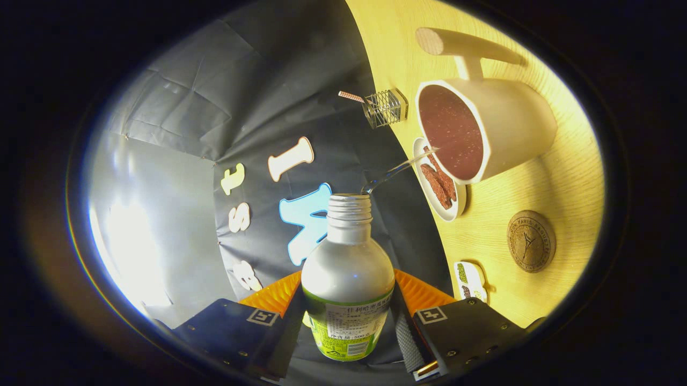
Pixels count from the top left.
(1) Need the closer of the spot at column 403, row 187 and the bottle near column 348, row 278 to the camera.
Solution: the bottle near column 348, row 278
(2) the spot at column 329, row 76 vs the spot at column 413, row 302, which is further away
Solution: the spot at column 329, row 76
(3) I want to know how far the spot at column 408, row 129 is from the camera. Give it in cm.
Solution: 46.9cm
